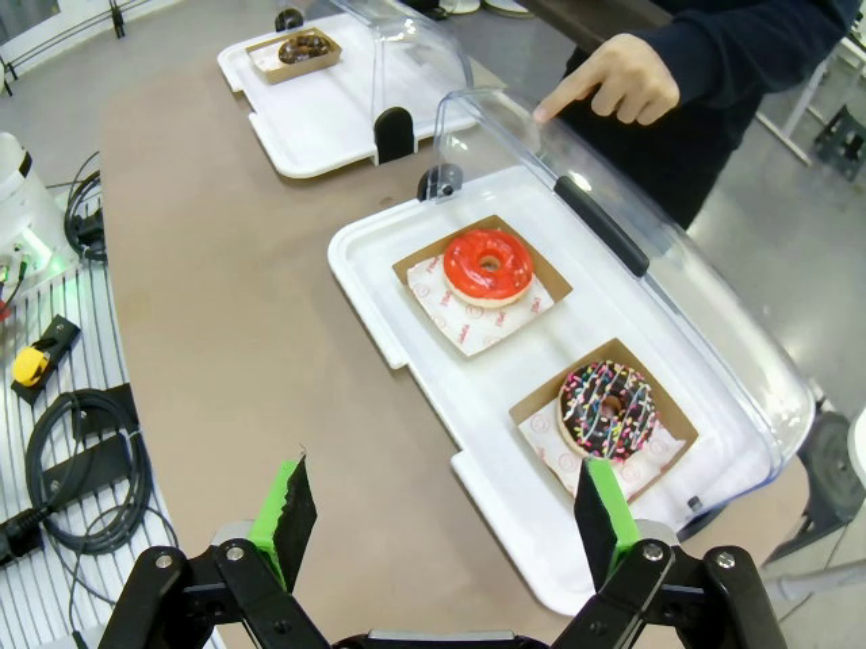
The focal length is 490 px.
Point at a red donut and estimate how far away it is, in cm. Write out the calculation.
Pixel: (489, 264)
Edge pixels: (444, 269), (532, 269)
Span in the image = 532 - 444 = 88 px
Actual span ~ 9.1 cm
Depth = focal length * actual span / span in the image = 490 * 9.1 / 88 = 50.7 cm
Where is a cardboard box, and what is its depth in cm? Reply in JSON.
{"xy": [275, 70], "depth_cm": 69.5}
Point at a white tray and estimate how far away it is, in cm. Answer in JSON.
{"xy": [516, 492], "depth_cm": 40.7}
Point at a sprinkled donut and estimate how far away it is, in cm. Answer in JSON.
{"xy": [609, 418], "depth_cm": 41.3}
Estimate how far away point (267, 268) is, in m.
0.53
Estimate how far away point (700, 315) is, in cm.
29.6
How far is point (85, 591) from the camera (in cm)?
44.5
